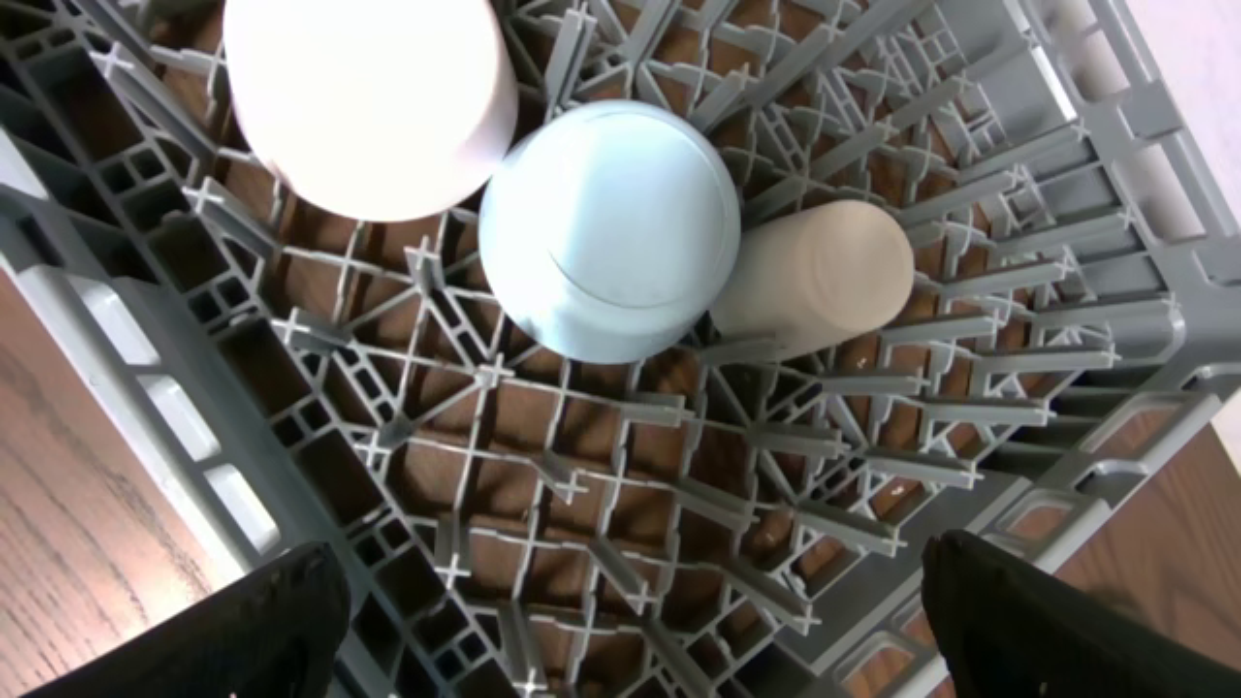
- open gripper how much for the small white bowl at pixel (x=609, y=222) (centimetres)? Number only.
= 11.2
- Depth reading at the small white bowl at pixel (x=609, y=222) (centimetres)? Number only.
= 25.2
